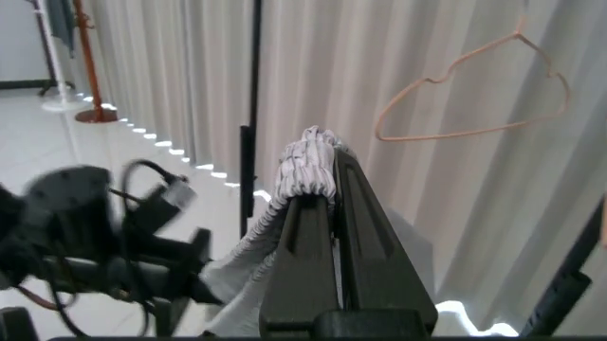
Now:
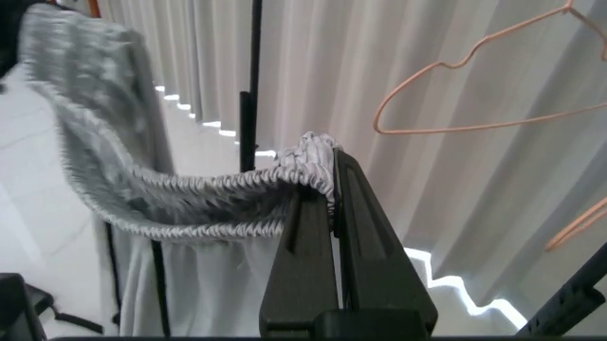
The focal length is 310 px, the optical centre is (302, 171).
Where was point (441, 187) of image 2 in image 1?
[431, 212]
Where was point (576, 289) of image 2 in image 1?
[565, 276]
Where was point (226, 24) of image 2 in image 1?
[218, 72]
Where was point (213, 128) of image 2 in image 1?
[206, 170]
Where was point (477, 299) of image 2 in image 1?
[478, 323]
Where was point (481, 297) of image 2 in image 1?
[481, 320]
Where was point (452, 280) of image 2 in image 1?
[453, 306]
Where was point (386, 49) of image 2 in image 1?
[369, 88]
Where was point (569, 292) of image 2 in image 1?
[560, 279]
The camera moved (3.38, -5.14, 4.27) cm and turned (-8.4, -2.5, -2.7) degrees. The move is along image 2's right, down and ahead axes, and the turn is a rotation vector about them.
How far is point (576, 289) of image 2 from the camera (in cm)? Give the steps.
Same point in image 1: (565, 276)
Lens distortion: small
Corrected for the turn = (565, 276) rotated by (8.4, 2.5, 2.7) degrees = (573, 243)
Shift in y = 243 - 289 = -46 px
Pixels from centre = 243 - 171 = 72 px
Depth = (focal length × move down - pixels from centre × move ahead) / shift = (310 × (-5.14) - 72 × 4.27) / (-46) = (-1593.4 - 307.44) / (-46) = -1900.84 / (-46) = 41.3 cm
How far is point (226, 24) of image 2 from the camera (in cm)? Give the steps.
Same point in image 1: (218, 72)
Lens distortion: small
Corrected for the turn = (218, 72) rotated by (8.4, 2.5, 2.7) degrees = (234, 17)
Shift in x = 234 - 226 = 8 px, too small to triangulate
Depth ≈ 171.0 cm
